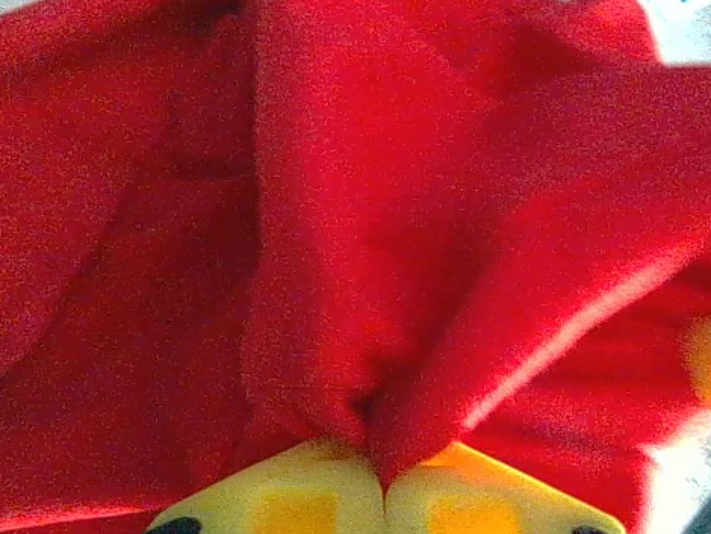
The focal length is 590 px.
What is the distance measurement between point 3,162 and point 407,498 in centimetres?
14.5

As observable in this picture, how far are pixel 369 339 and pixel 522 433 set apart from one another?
6.2 centimetres

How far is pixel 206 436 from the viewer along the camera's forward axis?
154 millimetres

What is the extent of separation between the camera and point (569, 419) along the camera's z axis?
136 mm

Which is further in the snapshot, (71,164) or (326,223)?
(71,164)

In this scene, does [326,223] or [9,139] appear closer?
[326,223]

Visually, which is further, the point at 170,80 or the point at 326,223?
the point at 170,80

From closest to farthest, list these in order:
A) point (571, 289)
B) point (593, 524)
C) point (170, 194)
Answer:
1. point (593, 524)
2. point (571, 289)
3. point (170, 194)

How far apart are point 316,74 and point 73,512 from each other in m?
0.12

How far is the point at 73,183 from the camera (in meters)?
0.17

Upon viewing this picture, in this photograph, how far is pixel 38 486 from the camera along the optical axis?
0.14m

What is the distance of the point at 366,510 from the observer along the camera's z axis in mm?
68

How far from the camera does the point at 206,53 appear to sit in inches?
7.52

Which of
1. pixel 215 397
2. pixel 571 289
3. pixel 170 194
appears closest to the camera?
pixel 571 289

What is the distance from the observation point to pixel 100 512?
0.489 ft

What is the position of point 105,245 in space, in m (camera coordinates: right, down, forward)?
(-0.071, -0.006, 0.170)

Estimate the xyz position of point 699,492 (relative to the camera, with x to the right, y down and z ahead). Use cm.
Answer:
(20.1, 13.2, 33.9)

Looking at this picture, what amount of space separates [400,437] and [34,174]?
13.4 centimetres

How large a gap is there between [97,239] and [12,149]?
32 millimetres

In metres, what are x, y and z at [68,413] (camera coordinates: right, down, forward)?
(-0.074, 0.038, 0.155)

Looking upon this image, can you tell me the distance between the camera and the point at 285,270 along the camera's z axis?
10.3 cm

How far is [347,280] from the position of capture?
0.10 meters
